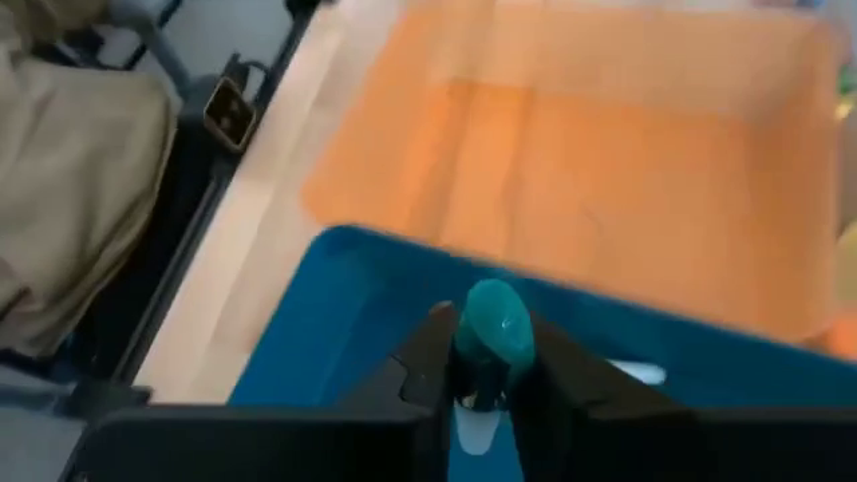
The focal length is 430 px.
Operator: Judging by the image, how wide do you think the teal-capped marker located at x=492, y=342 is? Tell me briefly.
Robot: roughly 0.014 metres
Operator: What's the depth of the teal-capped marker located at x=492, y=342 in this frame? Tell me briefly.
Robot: 0.073 metres or so.
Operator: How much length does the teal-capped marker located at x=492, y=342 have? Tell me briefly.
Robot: Maybe 0.025 metres.
